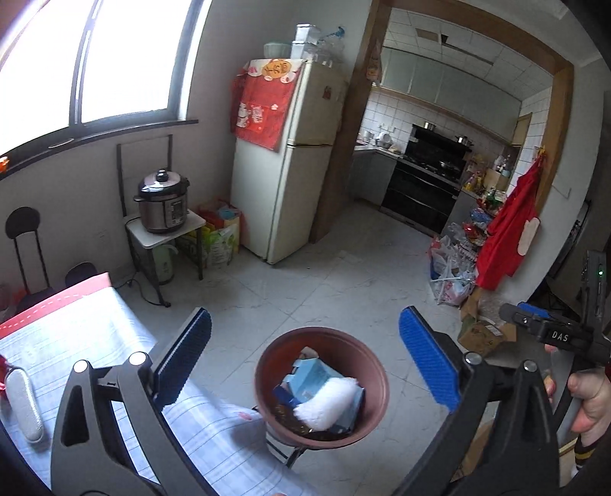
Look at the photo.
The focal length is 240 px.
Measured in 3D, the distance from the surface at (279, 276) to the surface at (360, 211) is 1.66m.
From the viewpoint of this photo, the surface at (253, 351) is 1.08m away.
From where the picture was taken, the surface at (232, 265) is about 1.57m away.
